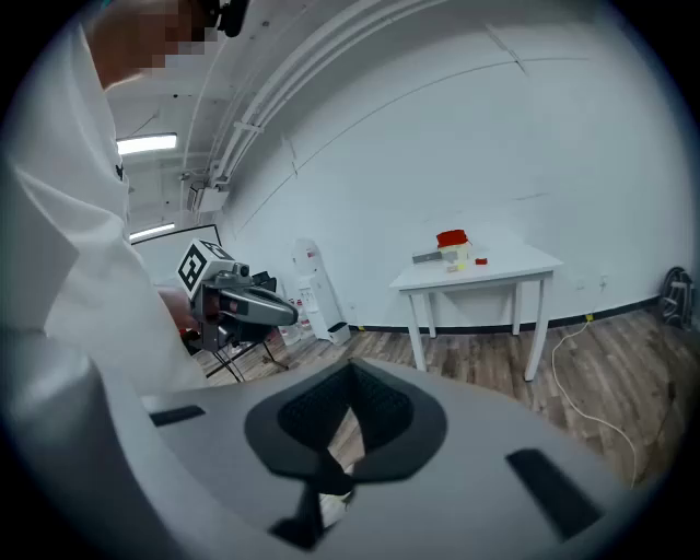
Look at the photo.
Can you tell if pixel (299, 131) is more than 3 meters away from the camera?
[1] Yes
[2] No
[2] No
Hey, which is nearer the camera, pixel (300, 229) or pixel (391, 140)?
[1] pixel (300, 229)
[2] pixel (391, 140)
[2] pixel (391, 140)
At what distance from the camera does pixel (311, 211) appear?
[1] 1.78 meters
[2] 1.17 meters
[1] 1.78 meters
